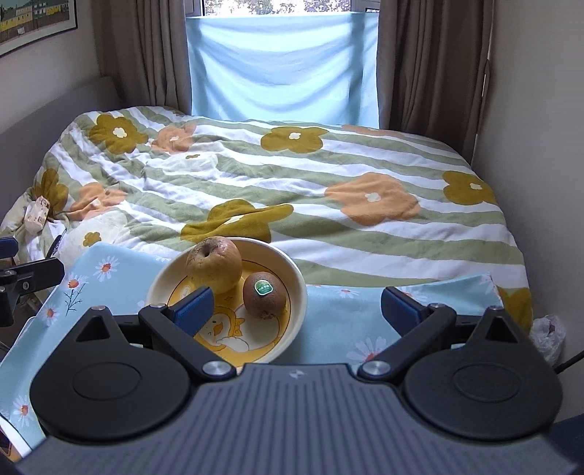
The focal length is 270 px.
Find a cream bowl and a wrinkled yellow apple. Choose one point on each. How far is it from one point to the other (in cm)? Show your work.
Cream bowl: at (297, 292), depth ≈ 31.8 cm
Wrinkled yellow apple: at (214, 264), depth ≈ 30.4 cm
Gap across the image ≈ 10.2 cm
Depth gap = 31.8 − 30.4 = 1.4 cm
Distance = √(gap across the image² + depth gap²) = √(10.2² + 1.4²) = 10.3 cm
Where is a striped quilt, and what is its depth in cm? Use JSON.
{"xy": [292, 183], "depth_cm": 87.5}
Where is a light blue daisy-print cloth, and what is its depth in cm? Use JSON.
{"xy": [339, 321], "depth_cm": 31.6}
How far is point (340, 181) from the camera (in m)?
0.88
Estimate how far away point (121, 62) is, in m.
1.20
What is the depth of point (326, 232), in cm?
69.4
